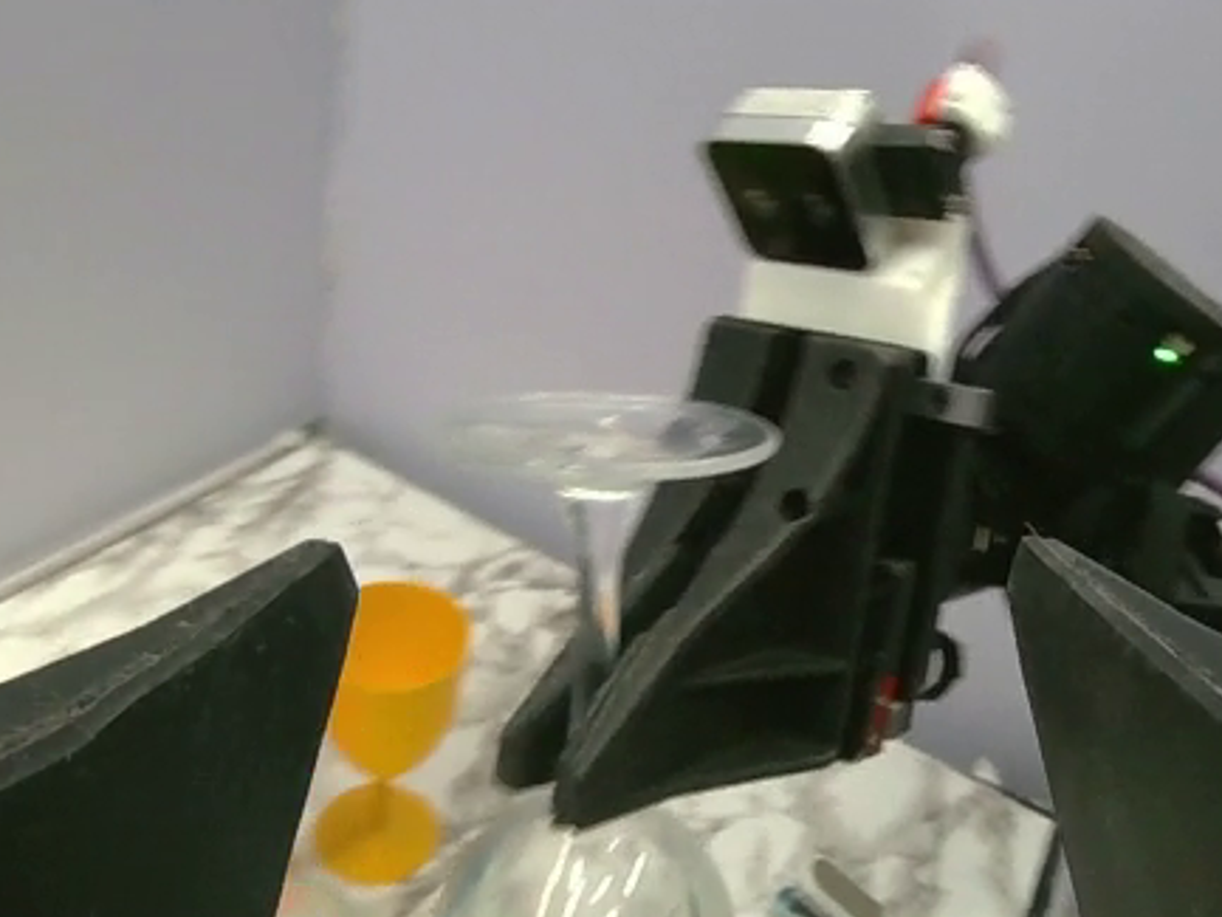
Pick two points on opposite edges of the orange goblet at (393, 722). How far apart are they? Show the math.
Physical size ≈ 18.4 cm
Edges: (368, 885), (415, 584)
Size in the image = sqrt((415 - 368)^2 + (885 - 584)^2) = 305 px
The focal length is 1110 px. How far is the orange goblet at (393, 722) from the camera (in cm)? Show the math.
Depth = focal length * physical size / size in the image = 1110 * 18.4 / 305 = 67.0 cm
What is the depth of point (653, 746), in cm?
22.5
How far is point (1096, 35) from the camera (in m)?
0.634
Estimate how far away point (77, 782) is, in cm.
8.7
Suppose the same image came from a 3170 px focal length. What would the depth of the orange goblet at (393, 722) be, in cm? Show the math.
Depth = focal length * physical size / size in the image = 3170 * 18.4 / 305 = 191.2 cm
